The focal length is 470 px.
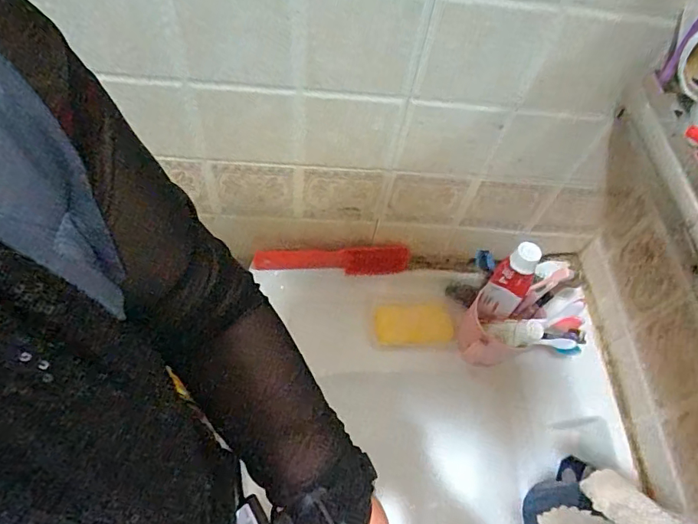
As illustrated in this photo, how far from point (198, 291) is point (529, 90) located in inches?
12.96

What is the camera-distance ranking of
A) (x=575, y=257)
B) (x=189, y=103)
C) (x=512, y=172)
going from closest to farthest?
(x=189, y=103)
(x=512, y=172)
(x=575, y=257)

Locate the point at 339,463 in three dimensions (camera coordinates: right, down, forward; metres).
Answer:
(-0.007, 0.148, 0.345)

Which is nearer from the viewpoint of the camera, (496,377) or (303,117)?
(303,117)

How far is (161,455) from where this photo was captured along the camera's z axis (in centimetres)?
30.1

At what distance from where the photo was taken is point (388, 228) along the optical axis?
0.600 metres

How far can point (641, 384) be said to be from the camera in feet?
1.756

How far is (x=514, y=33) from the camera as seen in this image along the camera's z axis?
374mm

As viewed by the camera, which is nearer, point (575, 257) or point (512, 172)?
point (512, 172)

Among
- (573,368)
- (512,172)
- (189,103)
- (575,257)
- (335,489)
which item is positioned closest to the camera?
(335,489)

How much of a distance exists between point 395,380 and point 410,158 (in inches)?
11.56

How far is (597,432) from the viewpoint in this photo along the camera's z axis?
1.853ft

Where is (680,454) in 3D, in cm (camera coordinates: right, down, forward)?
(34.7, 20.1, 48.2)

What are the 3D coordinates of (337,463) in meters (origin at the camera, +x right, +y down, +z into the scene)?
(-0.008, 0.147, 0.344)

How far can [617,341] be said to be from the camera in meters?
0.559

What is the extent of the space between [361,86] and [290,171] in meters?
0.137

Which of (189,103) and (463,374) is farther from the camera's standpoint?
(463,374)

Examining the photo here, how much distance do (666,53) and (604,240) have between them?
0.965 feet

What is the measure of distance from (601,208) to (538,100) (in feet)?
0.682

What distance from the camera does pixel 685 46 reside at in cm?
33.7

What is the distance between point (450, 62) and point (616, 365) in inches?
16.53

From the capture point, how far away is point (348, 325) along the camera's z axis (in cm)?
62.6

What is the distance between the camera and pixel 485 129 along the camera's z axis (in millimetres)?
458
